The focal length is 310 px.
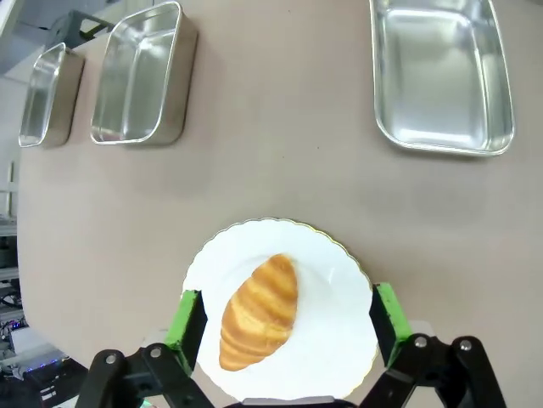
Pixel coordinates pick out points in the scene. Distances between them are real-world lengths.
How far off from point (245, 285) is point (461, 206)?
0.734 feet

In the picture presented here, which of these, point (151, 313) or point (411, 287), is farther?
point (151, 313)

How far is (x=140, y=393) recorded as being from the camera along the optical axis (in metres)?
0.095

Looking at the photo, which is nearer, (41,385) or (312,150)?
(312,150)

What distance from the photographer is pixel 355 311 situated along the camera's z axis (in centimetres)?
27.7

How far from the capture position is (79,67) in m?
0.422

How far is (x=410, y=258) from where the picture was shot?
27.2 cm

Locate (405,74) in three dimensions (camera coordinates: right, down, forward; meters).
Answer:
(0.135, -0.138, 0.270)

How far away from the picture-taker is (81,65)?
0.424 m

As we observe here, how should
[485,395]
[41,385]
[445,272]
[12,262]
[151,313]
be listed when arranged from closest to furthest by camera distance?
[485,395] < [445,272] < [151,313] < [41,385] < [12,262]

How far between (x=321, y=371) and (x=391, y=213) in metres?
0.178

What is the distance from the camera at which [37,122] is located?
45.1cm

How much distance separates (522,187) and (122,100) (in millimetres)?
500

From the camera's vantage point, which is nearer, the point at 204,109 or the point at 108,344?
the point at 204,109

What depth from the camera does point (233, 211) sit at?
332 millimetres

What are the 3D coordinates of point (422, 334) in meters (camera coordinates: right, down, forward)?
(0.060, 0.049, 0.104)

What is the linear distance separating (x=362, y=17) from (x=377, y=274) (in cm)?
27.6

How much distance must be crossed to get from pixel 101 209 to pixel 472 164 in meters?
0.473

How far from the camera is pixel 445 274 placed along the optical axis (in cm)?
26.0

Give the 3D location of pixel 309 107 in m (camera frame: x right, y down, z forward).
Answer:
(0.039, -0.107, 0.305)

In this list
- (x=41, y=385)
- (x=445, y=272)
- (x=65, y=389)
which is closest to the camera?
(x=445, y=272)

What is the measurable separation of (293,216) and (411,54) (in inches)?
8.36

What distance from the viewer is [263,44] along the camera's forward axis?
321 mm
